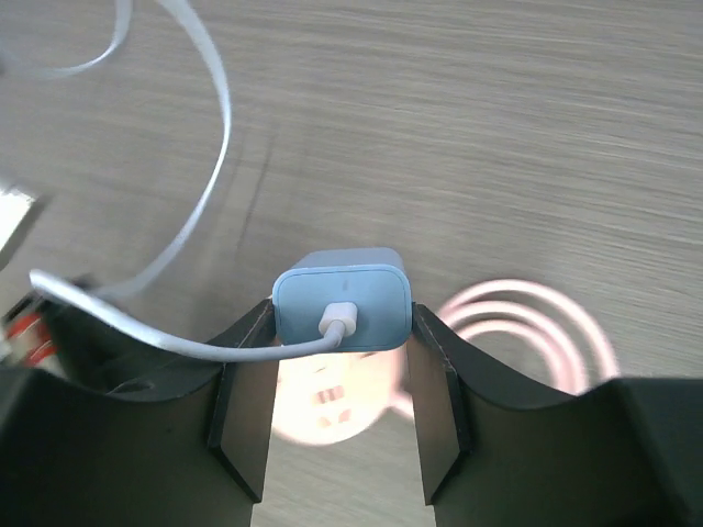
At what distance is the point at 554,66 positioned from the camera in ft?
0.947

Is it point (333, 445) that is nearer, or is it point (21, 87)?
point (333, 445)

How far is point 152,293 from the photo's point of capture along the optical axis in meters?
0.325

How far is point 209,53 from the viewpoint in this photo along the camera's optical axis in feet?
1.146

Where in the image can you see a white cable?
(225, 119)

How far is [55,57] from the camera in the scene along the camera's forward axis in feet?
1.258

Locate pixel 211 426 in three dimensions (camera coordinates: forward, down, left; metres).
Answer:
(0.076, 0.029, 0.025)

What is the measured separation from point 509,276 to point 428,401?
0.187 meters

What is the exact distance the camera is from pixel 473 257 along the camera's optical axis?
0.280 m

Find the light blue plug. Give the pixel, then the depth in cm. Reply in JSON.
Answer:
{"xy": [342, 299], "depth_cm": 13.0}

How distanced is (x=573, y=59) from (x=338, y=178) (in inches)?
6.99

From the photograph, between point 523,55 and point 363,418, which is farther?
point 523,55

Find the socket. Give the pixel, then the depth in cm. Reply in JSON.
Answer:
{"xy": [330, 400], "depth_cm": 25.6}

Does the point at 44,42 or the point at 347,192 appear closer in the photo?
the point at 347,192

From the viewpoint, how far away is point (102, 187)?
350 millimetres

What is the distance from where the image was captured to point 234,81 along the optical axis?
1.115ft

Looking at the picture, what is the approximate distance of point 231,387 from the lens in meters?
0.085

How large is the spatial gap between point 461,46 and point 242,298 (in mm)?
239

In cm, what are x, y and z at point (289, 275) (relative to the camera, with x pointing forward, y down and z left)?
(13.1, 0.4, 1.9)

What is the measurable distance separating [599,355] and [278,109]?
27.6cm
